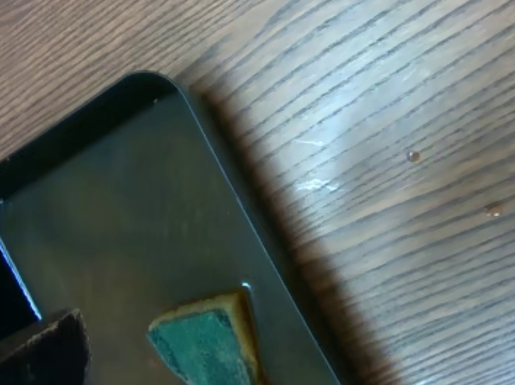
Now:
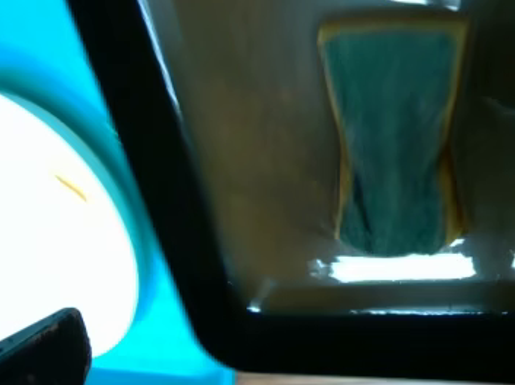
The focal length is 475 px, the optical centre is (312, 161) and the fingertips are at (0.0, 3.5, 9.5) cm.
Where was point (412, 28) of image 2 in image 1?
[194, 313]
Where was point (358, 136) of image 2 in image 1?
out of view
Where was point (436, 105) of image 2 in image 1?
[233, 352]
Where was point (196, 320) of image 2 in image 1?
out of view
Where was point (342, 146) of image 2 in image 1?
out of view
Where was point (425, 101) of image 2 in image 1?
[223, 352]
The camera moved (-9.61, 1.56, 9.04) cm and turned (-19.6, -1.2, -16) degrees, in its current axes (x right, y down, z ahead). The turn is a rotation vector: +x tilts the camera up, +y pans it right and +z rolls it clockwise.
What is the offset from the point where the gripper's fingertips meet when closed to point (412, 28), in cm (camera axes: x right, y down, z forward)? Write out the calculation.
Match in image 1: (194, 313)
Lens distortion: small
Without the rotation = (194, 313) rotated by (19.6, 1.2, 16) degrees = (195, 112)
Parallax in x = 195 − 412 = -217 px
Pixels from centre = 195 − 312 = -117 px
Depth = (focal length × move right − pixels from centre × move ahead) ÷ parallax = (475 × (-9.61) − (-117) × 9.04) ÷ (-217) = (-4564.75 − (-1057.68)) ÷ (-217) = -3507.07 ÷ (-217) = 16.2 cm
Right of the camera = (x − centre x) × depth ÷ focal length = (412 − 312) × 16.2 ÷ 475 = 3.4 cm
Down from the camera = (y − centre y) × depth ÷ focal length = (28 − 161) × 16.2 ÷ 475 = -4.5 cm
From the fingertips = (right, down, depth) − fingertips = (3.4, -4.5, 16.2) − (0.0, 3.5, 9.5) = (3.4, -8.0, 6.7) cm
Would closing now pinch that exact spot? no
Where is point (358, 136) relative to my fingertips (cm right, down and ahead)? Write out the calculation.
Match in image 1: out of view, so can't triangulate
Depth ≈ 19.1 cm
Right of the camera = (x − centre x) × depth ÷ focal length = (358 − 312) × 19.1 ÷ 475 = 1.8 cm
Down from the camera = (y − centre y) × depth ÷ focal length = (136 − 161) × 19.1 ÷ 475 = -1.0 cm
From the fingertips = (right, down, depth) − fingertips = (1.8, -1.0, 19.1) − (0.0, 3.5, 9.5) = (1.8, -4.5, 9.6) cm
Would closing now pinch that exact spot? no
